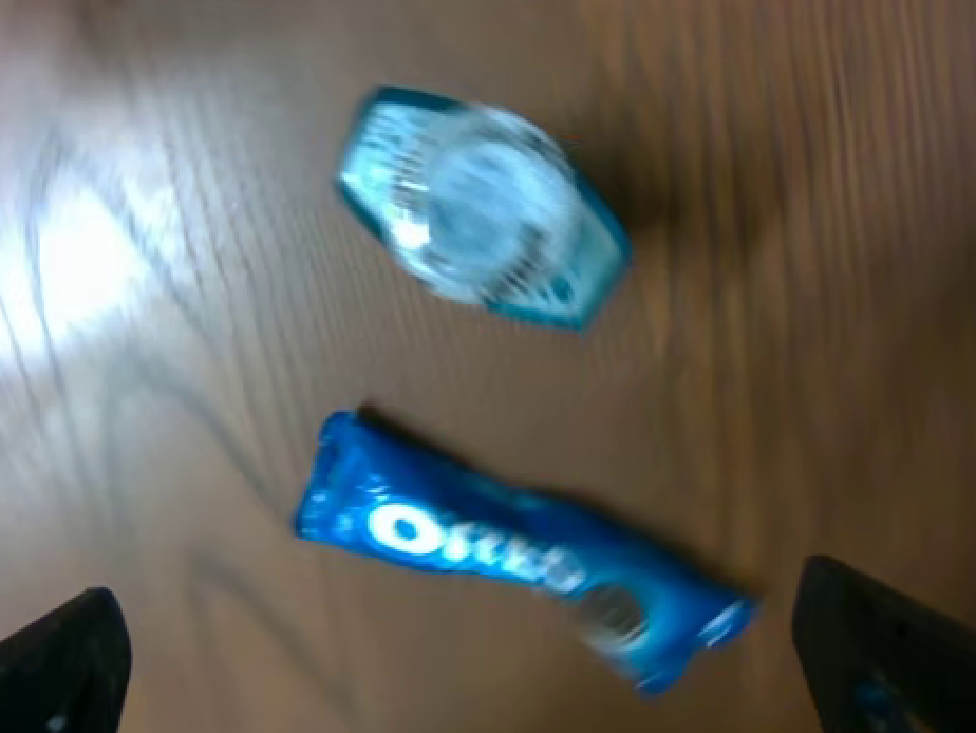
The approach depth from the fingertips to the blue packet @ (410,510) is about one hundred fifty-five millimetres.
Relative to my fingers, the blue packet @ (410,510) is on my left.
